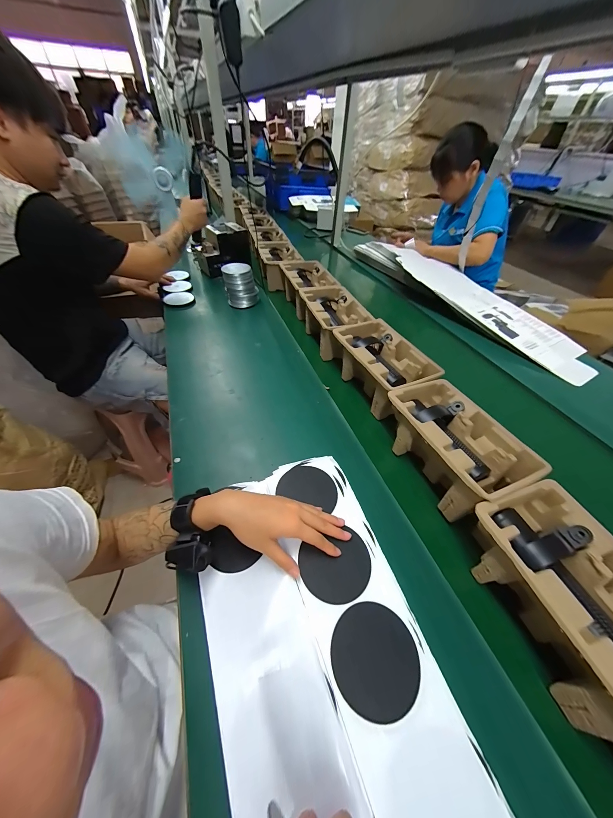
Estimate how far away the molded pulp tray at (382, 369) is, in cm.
62.7
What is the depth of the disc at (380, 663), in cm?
29.2
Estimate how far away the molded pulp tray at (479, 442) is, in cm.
46.7
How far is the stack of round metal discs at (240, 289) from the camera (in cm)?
89.2
